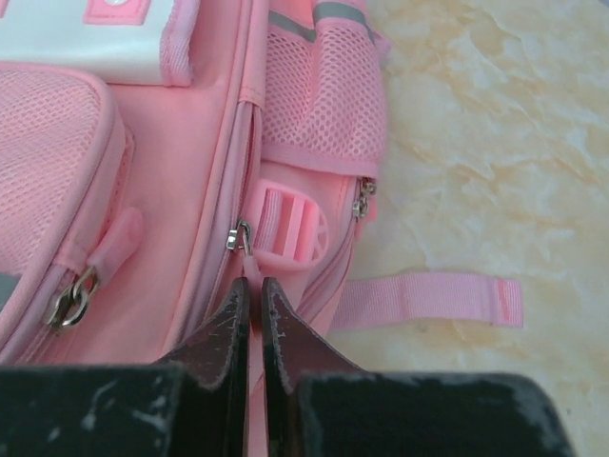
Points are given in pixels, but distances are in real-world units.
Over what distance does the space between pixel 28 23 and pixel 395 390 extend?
7.32 inches

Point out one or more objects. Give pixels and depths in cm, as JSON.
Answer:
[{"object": "beige marbled tabletop", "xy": [533, 143], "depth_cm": 26.9}, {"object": "ribbed pink buckle", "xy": [292, 227], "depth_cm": 14.8}, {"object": "pink strap", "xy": [428, 300], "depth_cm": 23.5}]

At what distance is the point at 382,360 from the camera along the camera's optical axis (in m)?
0.22

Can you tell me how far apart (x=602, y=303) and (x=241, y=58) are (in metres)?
0.24

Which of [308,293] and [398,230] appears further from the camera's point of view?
[398,230]

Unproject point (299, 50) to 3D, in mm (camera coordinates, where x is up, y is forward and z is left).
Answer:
(72, 168, 2)

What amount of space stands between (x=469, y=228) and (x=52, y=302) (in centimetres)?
22.0

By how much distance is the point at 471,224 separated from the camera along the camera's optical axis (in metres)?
0.25

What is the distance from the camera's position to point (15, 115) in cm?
12.7

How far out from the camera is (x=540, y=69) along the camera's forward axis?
285 mm

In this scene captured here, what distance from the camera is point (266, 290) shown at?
12.4 cm

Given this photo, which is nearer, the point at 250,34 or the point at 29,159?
the point at 29,159

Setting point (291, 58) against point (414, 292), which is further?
point (414, 292)

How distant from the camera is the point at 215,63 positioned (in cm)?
15.5

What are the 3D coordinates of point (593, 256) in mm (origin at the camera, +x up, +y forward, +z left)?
(-17, 253, -169)

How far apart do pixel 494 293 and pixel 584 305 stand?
0.05 metres

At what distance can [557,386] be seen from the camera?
23.1cm

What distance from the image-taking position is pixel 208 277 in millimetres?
132
